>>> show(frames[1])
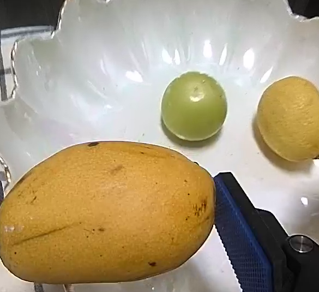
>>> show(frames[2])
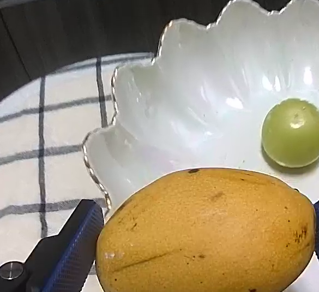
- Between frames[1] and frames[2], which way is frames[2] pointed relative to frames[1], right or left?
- left
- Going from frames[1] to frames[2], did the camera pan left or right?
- left
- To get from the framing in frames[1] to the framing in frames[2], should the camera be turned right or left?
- left
